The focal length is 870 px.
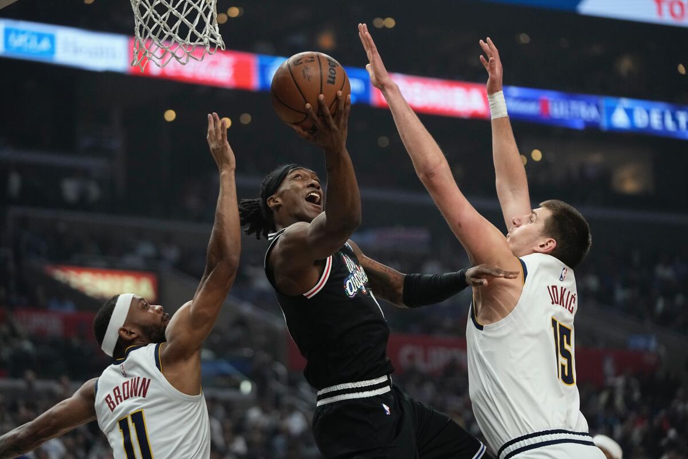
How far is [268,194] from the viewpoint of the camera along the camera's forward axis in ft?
14.2

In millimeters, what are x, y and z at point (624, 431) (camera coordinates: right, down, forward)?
(4934, 3543, 15352)

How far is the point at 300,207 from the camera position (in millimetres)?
4215

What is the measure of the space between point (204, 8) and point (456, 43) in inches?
945

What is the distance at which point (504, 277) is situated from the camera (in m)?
3.69

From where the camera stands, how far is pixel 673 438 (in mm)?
14414

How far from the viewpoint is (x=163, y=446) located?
4.14 metres

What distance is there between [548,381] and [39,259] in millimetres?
17004

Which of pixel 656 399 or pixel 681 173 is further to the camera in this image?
pixel 681 173

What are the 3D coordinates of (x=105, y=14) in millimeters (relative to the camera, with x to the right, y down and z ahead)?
(-5837, -5248, 21344)

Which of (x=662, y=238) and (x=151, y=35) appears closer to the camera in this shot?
(x=151, y=35)

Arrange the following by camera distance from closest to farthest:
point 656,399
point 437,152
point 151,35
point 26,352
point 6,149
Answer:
point 437,152 → point 151,35 → point 26,352 → point 656,399 → point 6,149

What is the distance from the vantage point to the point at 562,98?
2366 centimetres

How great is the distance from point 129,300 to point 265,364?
35.7 ft

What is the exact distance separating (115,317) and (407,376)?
12844mm

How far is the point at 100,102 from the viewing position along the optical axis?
25750mm

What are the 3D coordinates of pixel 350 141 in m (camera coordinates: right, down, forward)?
(0.19, -2.76, 27.41)

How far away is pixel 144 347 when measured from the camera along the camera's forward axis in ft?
14.1

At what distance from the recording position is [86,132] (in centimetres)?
2558

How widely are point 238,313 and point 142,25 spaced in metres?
14.3

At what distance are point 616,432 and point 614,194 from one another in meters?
14.2

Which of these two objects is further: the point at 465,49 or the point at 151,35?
the point at 465,49

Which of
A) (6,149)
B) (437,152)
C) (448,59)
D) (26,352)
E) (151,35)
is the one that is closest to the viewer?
(437,152)
